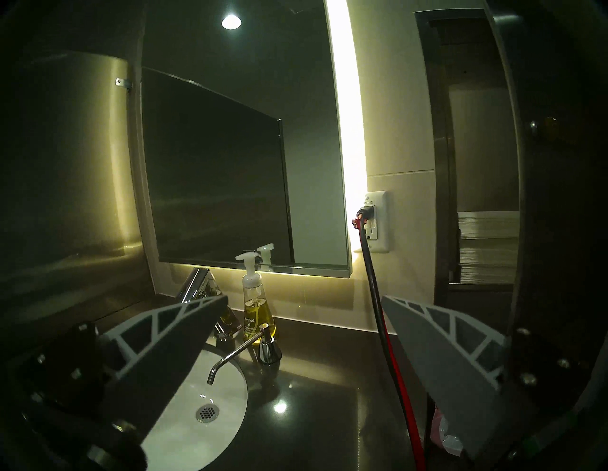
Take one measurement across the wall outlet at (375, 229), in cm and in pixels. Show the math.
Actual size ≈ 12.1 cm
Edges: (374, 191), (377, 252)
Apparent size = √((377 − 374)² + (252 − 191)²) = 61 px
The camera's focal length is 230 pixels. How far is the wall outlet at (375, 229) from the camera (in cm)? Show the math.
Distance from the camera = focal length × actual size / apparent size = 230 × 12.1 / 61 = 45.6 cm
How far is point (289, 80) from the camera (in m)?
0.409
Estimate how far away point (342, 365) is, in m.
0.419
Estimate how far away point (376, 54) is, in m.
0.386
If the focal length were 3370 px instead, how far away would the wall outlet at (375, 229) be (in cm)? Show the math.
Distance from the camera = focal length × actual size / apparent size = 3370 × 12.1 / 61 = 668.5 cm
